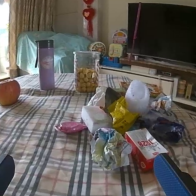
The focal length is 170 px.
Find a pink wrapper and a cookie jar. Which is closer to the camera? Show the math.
Pink wrapper: pixel (70, 127), depth ≈ 36.3 cm
Cookie jar: pixel (86, 71), depth ≈ 58.8 cm
Compare the depths: 36.3 < 58.8
Answer: pink wrapper
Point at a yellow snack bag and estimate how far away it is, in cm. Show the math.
Pixel: (122, 115)
Edges: (111, 104), (130, 127)
Span in the image = sqrt((130 - 111)^2 + (127 - 104)^2) = 30 px
Actual span ≈ 6.9 cm
Distance = focal length * actual span / span in the image = 170 * 6.9 / 30 = 39.1 cm
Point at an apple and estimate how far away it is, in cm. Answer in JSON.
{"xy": [7, 92], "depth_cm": 49.4}
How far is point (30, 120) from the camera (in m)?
0.40
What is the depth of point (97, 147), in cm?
27.8
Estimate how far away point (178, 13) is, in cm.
145.6
